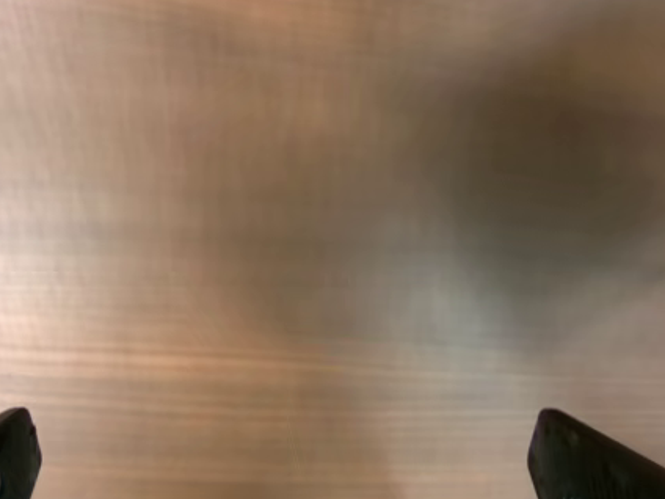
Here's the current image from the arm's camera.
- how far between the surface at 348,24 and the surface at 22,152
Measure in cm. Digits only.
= 11.7
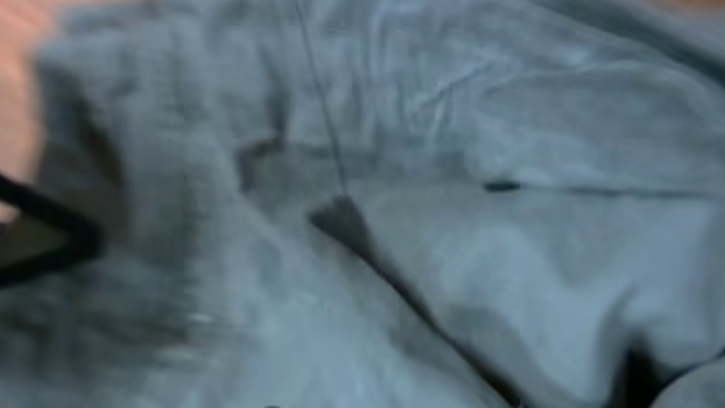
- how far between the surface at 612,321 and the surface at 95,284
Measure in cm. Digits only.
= 24.1
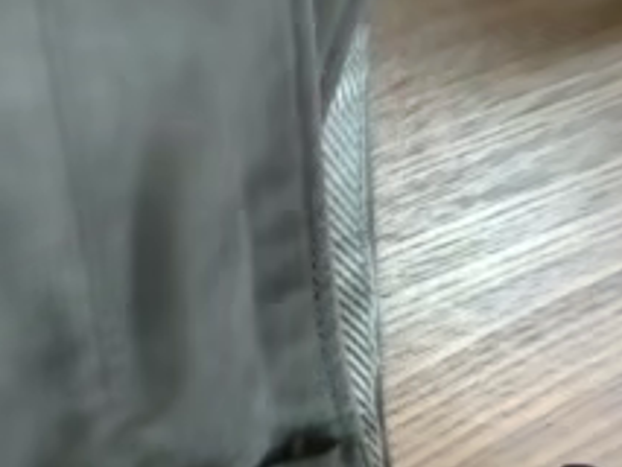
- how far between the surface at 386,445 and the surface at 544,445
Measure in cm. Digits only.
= 5.3
